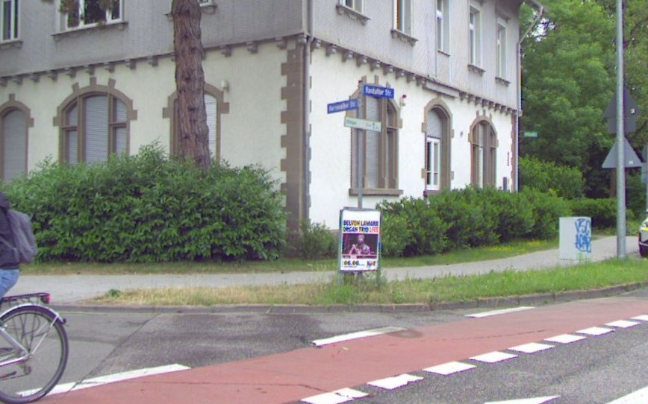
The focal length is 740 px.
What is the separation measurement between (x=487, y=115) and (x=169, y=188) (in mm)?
16490

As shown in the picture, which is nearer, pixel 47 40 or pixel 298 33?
pixel 298 33

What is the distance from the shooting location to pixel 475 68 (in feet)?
84.2

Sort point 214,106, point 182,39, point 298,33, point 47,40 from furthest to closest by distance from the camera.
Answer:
point 47,40 > point 214,106 > point 298,33 > point 182,39

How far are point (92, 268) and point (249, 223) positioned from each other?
2.95m

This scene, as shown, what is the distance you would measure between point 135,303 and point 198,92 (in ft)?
19.2

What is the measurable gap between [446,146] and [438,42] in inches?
128

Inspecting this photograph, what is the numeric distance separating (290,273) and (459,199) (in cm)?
827

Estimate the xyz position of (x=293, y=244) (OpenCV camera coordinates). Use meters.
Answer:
(-0.64, 0.83, 15.40)

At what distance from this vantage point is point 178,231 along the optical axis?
13.4m

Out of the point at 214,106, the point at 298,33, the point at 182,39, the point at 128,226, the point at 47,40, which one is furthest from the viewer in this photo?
the point at 47,40

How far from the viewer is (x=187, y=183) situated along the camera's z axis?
13.5 metres

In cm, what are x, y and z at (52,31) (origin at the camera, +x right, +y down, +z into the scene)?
(-761, -462, 2006)

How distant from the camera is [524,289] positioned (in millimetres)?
11632

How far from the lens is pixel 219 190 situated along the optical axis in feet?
44.1

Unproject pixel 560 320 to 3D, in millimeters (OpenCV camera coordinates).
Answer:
(2787, 1355, 9211)

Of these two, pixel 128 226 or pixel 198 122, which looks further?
pixel 198 122

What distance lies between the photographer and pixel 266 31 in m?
16.5

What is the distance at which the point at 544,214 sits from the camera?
75.9 ft

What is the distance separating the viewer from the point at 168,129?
59.7 ft

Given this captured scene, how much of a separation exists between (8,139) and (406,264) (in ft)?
43.7

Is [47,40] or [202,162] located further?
[47,40]

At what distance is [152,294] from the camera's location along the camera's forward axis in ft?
33.0
